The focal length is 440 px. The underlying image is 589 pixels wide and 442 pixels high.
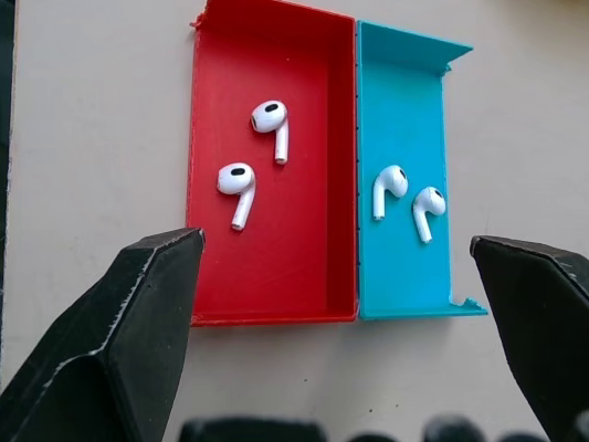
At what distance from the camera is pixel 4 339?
173 mm

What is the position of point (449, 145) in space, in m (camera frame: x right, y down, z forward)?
(0.091, -0.045, 0.253)

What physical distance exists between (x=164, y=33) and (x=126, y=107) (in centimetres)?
4.2

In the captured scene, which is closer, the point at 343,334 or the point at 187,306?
the point at 187,306

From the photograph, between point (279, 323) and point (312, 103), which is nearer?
point (279, 323)

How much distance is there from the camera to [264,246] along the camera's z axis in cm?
20.9

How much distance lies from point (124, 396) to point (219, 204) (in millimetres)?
148

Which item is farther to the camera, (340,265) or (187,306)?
(340,265)

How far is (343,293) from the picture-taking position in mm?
201

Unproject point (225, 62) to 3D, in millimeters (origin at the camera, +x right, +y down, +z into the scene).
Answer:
(-34, -79, 216)

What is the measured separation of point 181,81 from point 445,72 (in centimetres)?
15.2

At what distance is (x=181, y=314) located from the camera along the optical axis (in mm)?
87

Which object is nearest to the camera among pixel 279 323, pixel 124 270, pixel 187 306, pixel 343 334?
pixel 124 270

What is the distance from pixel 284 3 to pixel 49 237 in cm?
14.5

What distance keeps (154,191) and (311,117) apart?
87mm

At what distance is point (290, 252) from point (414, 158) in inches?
3.57

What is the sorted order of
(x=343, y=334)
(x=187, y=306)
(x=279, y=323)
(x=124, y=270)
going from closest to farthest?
(x=124, y=270)
(x=187, y=306)
(x=279, y=323)
(x=343, y=334)

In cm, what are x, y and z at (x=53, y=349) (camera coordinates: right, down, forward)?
(-3.2, 1.7, 5.8)

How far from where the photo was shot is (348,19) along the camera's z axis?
0.209m

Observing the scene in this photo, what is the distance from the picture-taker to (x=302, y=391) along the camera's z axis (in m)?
0.205

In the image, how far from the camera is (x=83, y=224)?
0.188 m

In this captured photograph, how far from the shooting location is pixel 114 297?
66mm

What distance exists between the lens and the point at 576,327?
0.067m
